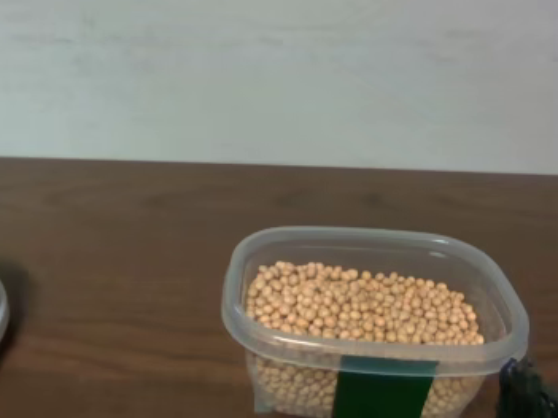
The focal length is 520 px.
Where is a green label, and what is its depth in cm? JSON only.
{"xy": [379, 398], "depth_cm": 27.0}
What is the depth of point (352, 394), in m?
0.273
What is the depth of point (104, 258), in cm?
45.6
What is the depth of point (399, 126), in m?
0.569
